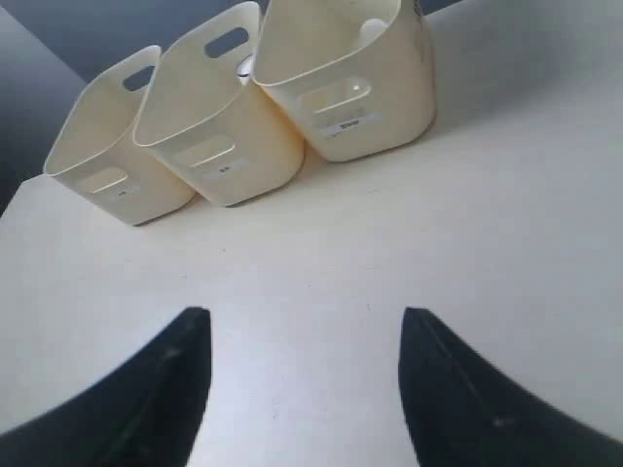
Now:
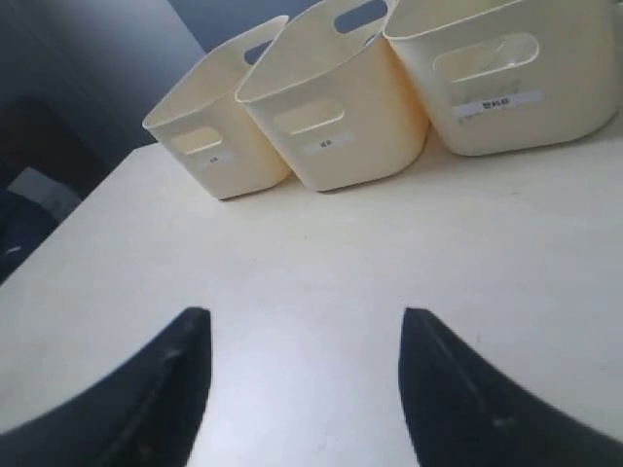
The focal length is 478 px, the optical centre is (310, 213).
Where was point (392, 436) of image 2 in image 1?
[317, 390]
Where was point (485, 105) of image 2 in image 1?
[342, 126]
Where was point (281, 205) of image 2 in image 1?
[194, 223]
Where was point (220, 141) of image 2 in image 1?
[125, 177]
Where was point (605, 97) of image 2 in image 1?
[425, 108]
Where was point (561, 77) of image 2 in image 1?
[391, 102]
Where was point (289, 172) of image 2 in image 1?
[195, 193]
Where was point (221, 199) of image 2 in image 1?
[135, 225]
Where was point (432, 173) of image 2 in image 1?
[314, 179]
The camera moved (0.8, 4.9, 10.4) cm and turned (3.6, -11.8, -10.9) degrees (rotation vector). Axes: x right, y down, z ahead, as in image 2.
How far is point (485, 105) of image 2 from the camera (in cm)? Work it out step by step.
Same point in image 1: (342, 126)
Lens distortion: small
Corrected for the turn = (342, 126) rotated by (-3.6, 11.8, 10.9) degrees = (456, 171)
Shift in y = 171 - 105 = 66 px
Pixels from centre = 171 - 213 = -42 px
Depth = (focal length * move down - pixels from centre * move ahead) / shift = (478 * 4.9 - (-42) * 10.4) / 66 = (2342.2 - (-436.8)) / 66 = 2779 / 66 = 42.1 cm
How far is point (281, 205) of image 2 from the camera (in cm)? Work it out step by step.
Same point in image 1: (194, 223)
Lens distortion: small
Corrected for the turn = (194, 223) rotated by (-3.6, 11.8, 10.9) degrees = (291, 240)
Shift in y = 240 - 205 = 35 px
Pixels from centre = 240 - 213 = 27 px
Depth = (focal length * move down - pixels from centre * move ahead) / shift = (478 * 4.9 - 27 * 10.4) / 35 = (2342.2 - 280.8) / 35 = 2061.4 / 35 = 58.9 cm
